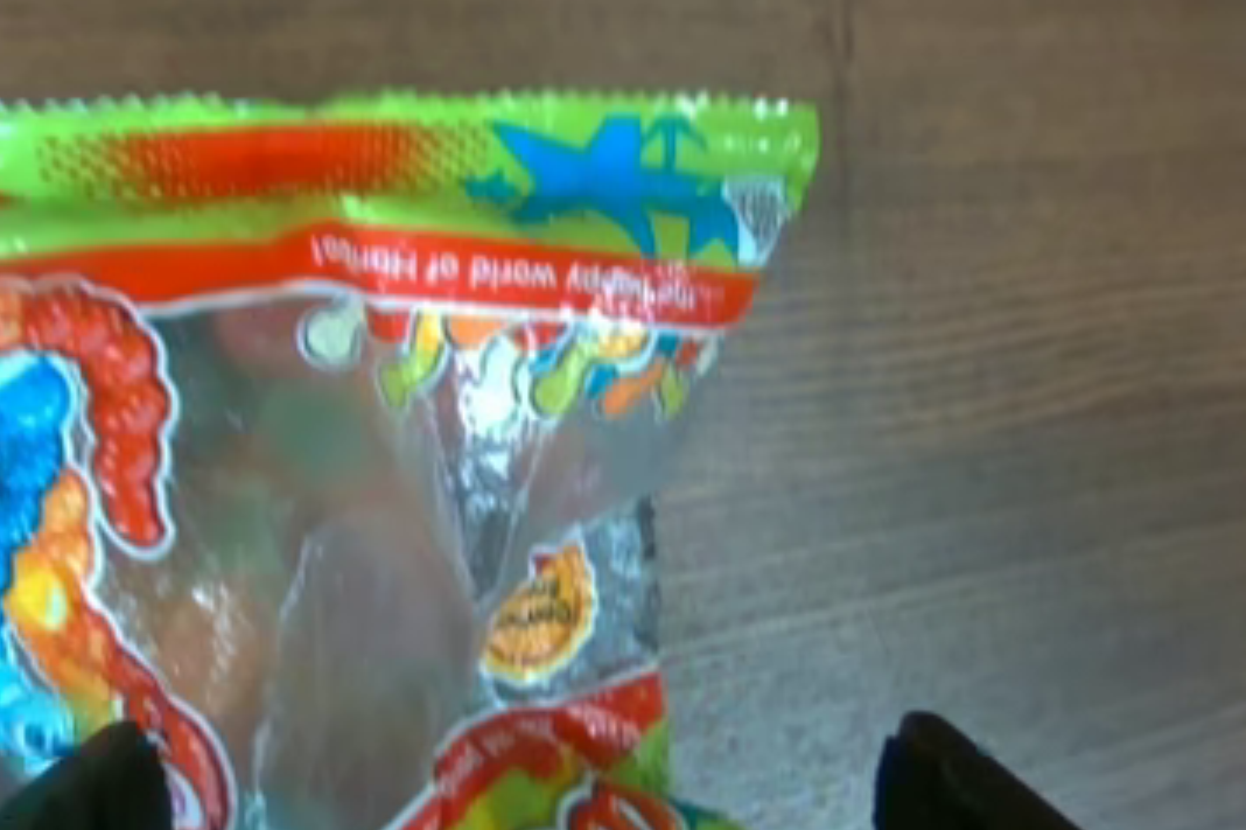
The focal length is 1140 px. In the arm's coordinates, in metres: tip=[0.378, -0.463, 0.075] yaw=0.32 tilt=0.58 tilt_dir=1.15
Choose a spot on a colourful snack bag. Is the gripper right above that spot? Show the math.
Colourful snack bag: pixel (215, 376)
Going straight down, the gripper lands at: (368, 644)
Offset right in the picture ≈ -0.019 m
Offset up in the picture ≈ 0.033 m
Picture right, in the arm's axes = (cos(yaw), sin(yaw)) = (cos(0.32), sin(0.32)) = (0.949, 0.315)
Picture up, in the arm's axes = (-sin(yaw), cos(yaw)) = (-0.315, 0.949)
Move = offset right × picture right + offset up × picture up = -0.019 × (0.949, 0.315) + 0.033 × (-0.315, 0.949) = (-0.028, 0.025) m
Target = tip + move = (0.378, -0.463) + (-0.028, 0.025) = (0.350, -0.438) m
Length of the move = √((-0.028)² + 0.025²) = 0.038 m
Lined up (within 0.02 m)? 0.038 ≥ 0.02, so no
